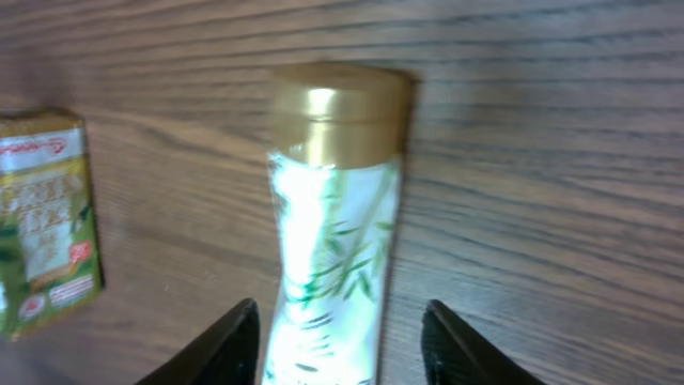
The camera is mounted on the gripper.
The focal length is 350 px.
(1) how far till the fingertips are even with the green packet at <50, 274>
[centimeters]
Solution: 10.7
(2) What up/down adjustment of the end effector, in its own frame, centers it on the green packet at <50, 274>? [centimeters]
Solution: 7.0 down
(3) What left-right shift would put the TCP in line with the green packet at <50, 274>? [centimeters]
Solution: 18.7 to the left
